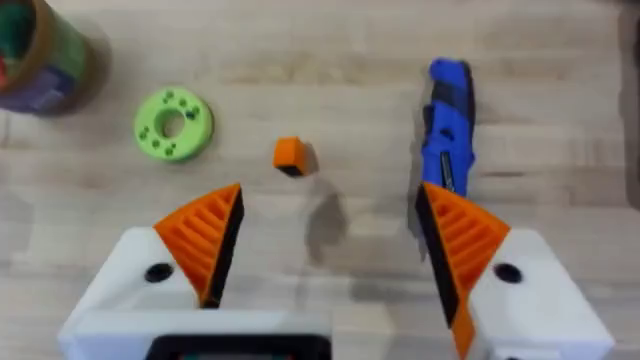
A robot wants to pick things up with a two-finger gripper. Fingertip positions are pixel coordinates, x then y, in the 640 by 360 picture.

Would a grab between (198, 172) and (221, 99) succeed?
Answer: No

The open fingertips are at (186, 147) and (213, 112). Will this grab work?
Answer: No

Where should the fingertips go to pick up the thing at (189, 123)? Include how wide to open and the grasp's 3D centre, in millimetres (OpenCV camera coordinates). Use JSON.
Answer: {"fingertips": [[176, 127], [200, 89]], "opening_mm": 53, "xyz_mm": [-163, -79, 439]}

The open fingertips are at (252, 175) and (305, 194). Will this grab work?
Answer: No

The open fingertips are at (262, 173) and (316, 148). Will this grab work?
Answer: Yes

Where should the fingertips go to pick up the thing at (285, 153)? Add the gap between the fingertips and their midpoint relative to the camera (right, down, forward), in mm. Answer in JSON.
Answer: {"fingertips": [[267, 156], [308, 150]], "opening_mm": 42, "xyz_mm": [-37, -21, 369]}

